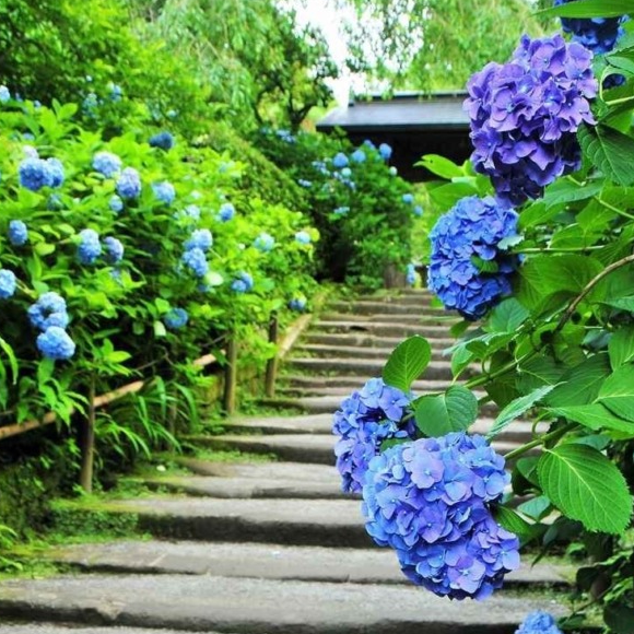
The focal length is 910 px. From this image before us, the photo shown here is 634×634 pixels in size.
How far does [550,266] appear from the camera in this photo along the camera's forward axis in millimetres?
1016

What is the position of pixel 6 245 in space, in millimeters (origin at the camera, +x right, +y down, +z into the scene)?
(-1058, -244, 3077)

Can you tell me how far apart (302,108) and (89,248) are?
32.2 ft

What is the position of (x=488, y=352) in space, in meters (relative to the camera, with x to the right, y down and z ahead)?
(0.21, 0.04, 1.11)

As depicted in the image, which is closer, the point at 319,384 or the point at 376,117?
the point at 319,384

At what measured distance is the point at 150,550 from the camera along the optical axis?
3508 millimetres

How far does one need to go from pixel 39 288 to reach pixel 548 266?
92.6 inches

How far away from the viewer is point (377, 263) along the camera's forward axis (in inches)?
384

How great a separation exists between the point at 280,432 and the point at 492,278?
4.24 metres

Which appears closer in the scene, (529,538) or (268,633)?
(529,538)

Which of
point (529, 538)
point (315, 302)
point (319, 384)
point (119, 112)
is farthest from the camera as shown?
point (315, 302)

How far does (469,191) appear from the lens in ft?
4.91

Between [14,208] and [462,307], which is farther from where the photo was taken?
[14,208]

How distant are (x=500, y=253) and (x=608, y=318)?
0.59ft

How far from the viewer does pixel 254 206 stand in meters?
5.92

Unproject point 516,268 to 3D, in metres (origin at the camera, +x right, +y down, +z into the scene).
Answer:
(0.24, -0.06, 1.08)

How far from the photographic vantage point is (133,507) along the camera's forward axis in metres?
3.78

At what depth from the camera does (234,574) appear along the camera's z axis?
130 inches

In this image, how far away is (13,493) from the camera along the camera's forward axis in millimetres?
3385

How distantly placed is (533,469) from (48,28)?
4.13m

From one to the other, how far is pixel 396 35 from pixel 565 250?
27.3 ft

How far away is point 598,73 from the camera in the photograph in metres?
1.08

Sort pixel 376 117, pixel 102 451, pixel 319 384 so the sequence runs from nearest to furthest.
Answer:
pixel 102 451 → pixel 319 384 → pixel 376 117
